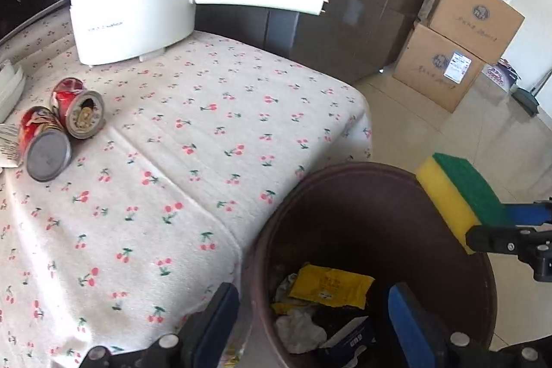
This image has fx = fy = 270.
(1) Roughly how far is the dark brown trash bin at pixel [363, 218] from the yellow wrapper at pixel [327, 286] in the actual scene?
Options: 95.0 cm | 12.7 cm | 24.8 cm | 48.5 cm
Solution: 12.7 cm
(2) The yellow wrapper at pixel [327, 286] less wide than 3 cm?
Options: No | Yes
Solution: No
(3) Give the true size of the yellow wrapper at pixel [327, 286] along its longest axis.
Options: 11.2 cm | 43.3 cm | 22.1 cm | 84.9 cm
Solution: 11.2 cm
